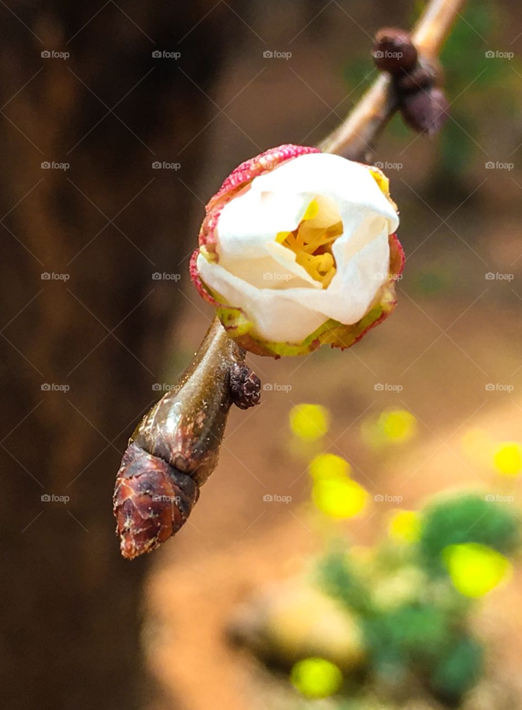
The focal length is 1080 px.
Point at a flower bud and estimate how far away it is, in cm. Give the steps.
Position in the image: (299, 251)
Endpoints: (232, 383), (356, 164)
Size in pixels = √((356 - 232)² + (383 - 164)²) = 252 px
Actual size ≈ 1.5 cm
Depth = focal length × actual size / size in pixels = 1080 × 1.5 / 252 = 6.4 cm
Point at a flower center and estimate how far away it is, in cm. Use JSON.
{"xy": [315, 239], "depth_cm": 6.3}
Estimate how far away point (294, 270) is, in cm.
6.1
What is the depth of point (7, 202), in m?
0.093
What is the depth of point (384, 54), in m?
0.080
